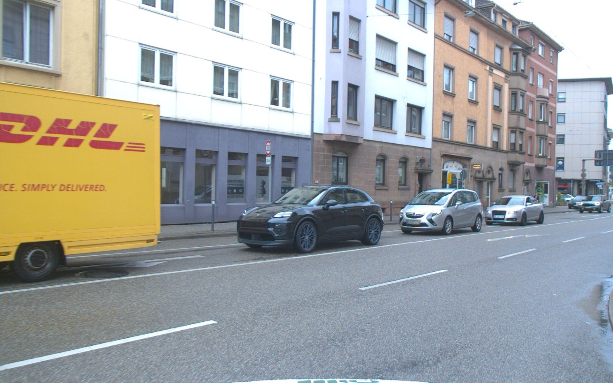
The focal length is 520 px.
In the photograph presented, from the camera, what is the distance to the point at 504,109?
44407 mm

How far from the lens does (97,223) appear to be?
8443 millimetres

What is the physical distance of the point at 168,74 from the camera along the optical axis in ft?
63.2

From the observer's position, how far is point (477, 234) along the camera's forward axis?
735 inches

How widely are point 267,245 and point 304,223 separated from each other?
1008 mm

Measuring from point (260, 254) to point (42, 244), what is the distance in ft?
17.6

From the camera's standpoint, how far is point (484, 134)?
43625 mm

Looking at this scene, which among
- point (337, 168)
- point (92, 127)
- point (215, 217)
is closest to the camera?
point (92, 127)

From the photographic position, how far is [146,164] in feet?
30.0

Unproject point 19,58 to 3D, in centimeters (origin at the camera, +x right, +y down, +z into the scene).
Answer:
(-880, -375, 1556)

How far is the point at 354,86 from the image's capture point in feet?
87.2

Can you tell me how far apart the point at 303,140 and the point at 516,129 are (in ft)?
91.1

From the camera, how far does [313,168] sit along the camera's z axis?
25.2m

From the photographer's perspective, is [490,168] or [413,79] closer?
[413,79]

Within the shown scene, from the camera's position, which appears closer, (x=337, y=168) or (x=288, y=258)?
(x=288, y=258)

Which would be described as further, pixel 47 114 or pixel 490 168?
pixel 490 168

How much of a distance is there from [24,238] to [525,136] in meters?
48.2

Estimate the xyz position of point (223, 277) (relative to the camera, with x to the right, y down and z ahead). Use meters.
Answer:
(-1.49, 1.45, 8.77)

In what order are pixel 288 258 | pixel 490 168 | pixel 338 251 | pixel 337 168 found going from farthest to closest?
pixel 490 168 → pixel 337 168 → pixel 338 251 → pixel 288 258

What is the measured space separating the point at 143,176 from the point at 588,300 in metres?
7.54

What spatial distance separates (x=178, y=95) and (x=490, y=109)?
99.1 ft

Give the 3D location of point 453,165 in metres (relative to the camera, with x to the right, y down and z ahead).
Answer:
(10.31, -1.59, 37.48)

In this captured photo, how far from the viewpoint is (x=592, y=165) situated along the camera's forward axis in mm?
77026
